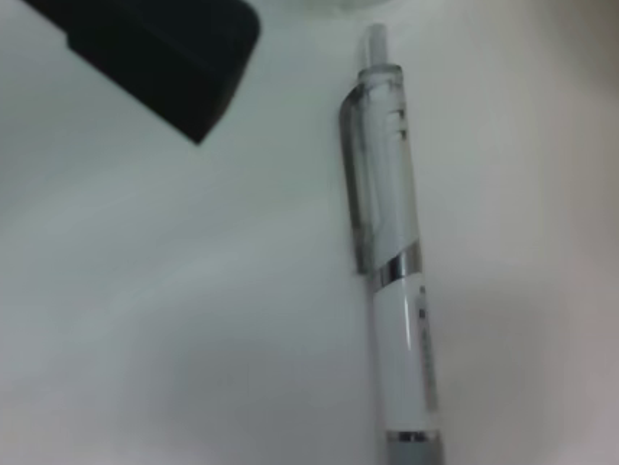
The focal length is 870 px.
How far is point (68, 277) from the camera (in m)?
0.208
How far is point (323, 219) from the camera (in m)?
0.210
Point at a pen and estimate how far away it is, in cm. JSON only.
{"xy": [372, 119], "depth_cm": 21.4}
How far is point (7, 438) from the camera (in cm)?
19.9
